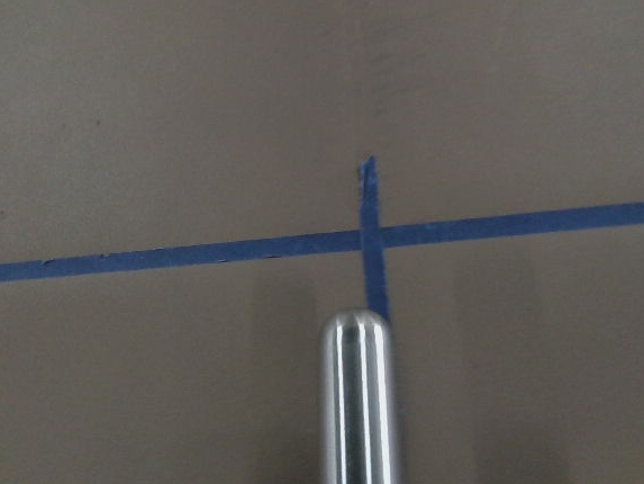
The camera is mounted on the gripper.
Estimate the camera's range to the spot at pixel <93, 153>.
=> Seen from the camera, the spot at pixel <93, 153> lies at a depth of 28 centimeters.
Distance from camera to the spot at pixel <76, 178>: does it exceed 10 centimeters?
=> yes
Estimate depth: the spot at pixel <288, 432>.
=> The spot at pixel <288, 432> sits 22 centimeters from the camera.
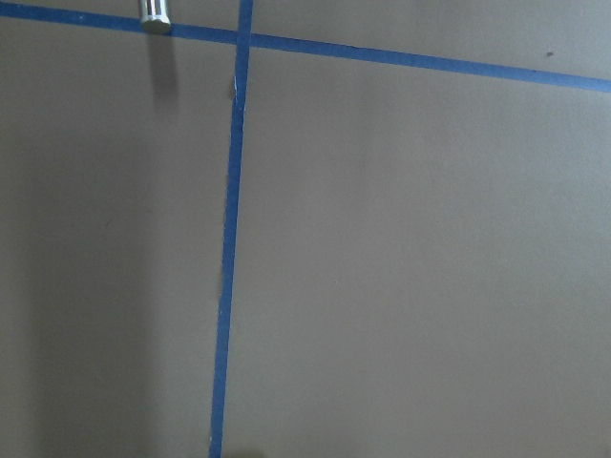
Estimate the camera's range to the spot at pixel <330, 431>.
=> Seen from the camera, the spot at pixel <330, 431> lies at a depth of 38 centimeters.
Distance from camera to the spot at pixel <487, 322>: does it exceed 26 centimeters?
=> yes
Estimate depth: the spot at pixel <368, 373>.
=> The spot at pixel <368, 373> sits 38 centimeters from the camera.
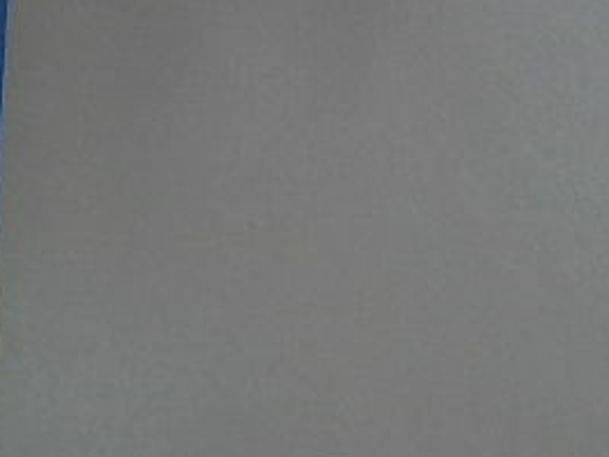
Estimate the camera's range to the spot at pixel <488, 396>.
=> Seen from the camera, the spot at pixel <488, 396> lies at a depth of 38 centimeters.
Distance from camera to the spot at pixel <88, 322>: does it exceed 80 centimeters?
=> no
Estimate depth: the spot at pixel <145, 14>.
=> The spot at pixel <145, 14> sits 33 centimeters from the camera.
